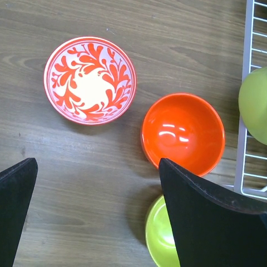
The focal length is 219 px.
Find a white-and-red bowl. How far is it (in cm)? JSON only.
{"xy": [90, 79], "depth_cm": 31.2}
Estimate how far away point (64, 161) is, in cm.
30.7
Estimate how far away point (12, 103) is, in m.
0.31
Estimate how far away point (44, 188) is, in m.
0.30
